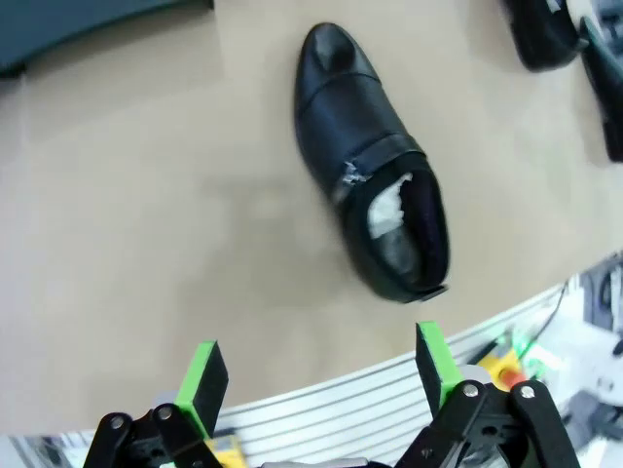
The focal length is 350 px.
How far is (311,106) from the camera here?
30.0 centimetres

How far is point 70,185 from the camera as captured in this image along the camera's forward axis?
0.284 meters

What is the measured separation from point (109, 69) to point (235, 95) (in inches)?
5.33

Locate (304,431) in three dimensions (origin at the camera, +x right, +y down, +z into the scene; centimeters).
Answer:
(-1.8, 30.4, 50.6)

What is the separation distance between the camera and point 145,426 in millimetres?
90

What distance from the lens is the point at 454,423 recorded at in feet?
0.262

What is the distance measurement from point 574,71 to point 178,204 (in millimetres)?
620

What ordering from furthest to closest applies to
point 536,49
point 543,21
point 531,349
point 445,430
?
point 531,349 > point 536,49 > point 543,21 > point 445,430

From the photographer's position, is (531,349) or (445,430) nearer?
(445,430)

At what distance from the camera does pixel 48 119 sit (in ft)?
0.884

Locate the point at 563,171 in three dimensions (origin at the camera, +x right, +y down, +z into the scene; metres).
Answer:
(0.366, -0.101, 0.426)

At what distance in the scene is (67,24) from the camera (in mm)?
211

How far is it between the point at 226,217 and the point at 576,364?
2.027 feet

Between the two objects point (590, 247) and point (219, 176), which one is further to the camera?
point (590, 247)

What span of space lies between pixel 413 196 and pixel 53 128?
0.353m

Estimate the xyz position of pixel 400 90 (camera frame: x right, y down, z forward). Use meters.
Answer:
(0.093, -0.163, 0.355)

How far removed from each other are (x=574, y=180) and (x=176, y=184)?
54.4 centimetres

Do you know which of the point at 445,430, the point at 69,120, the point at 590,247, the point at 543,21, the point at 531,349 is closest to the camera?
the point at 445,430

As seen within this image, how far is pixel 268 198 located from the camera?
0.332 metres

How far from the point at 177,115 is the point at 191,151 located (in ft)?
0.126

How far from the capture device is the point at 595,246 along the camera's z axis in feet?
1.515

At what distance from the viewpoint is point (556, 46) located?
12.78 inches

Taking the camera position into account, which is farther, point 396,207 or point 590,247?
point 590,247
